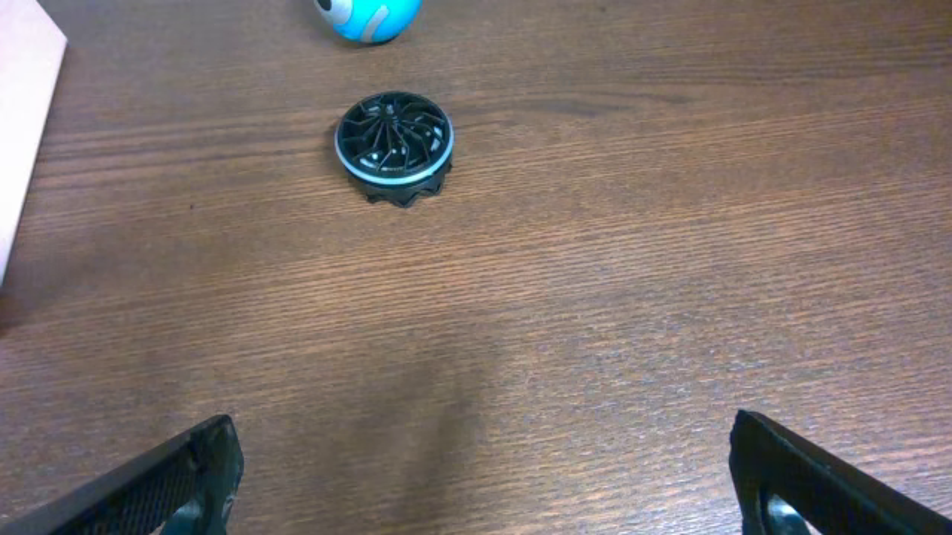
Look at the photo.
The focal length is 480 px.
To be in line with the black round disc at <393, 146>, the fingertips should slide 3 centimeters left.
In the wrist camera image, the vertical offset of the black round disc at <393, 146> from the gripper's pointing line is 3 centimeters up.
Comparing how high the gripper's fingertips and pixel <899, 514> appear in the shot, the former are higher.
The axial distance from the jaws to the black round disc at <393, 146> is 14 centimeters.
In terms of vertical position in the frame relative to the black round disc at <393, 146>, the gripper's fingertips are further down.
